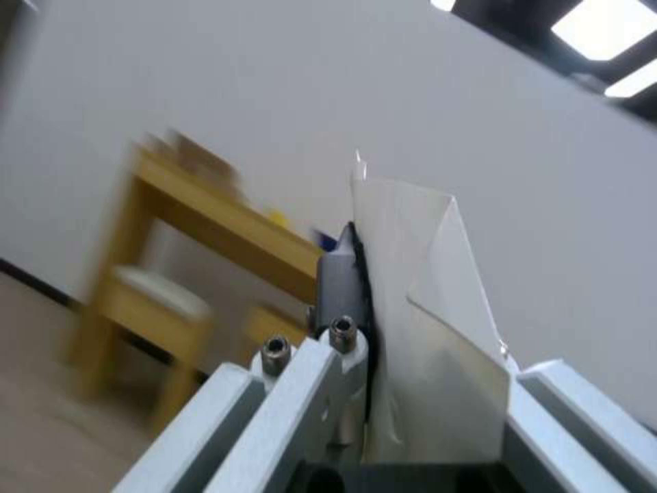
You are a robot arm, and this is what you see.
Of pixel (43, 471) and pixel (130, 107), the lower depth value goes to pixel (43, 471).
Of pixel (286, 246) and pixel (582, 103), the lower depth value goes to pixel (286, 246).
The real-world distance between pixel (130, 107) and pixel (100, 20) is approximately 45 centimeters.
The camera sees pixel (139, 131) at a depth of 198 centimeters.
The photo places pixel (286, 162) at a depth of 199 centimeters.
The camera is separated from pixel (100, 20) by 202 centimeters.
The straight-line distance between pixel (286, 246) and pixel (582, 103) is 187 centimeters.
